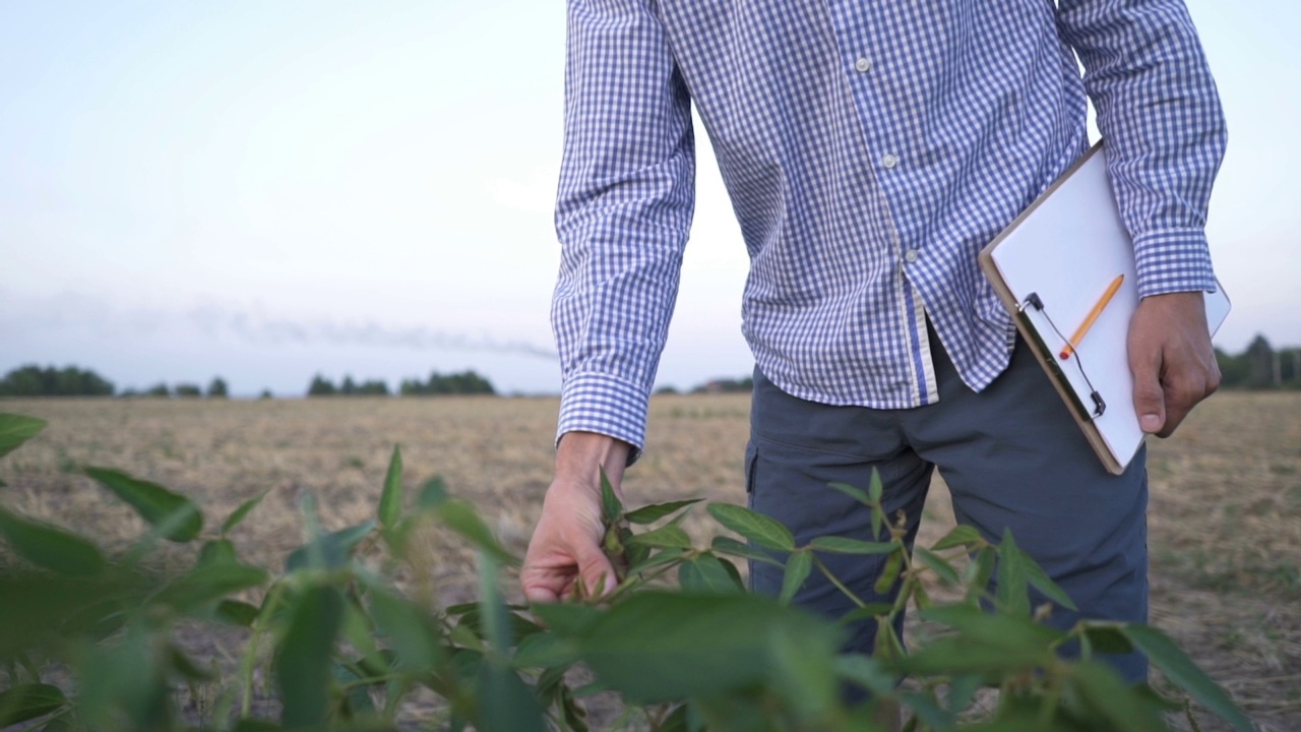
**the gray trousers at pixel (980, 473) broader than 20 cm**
yes

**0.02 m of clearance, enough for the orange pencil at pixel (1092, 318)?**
yes

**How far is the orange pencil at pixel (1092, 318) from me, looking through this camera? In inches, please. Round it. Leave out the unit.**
54

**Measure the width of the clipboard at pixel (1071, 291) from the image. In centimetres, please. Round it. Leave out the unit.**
21

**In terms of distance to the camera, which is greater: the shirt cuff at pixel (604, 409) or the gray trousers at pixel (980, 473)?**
gray trousers

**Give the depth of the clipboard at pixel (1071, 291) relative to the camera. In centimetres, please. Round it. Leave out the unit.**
138

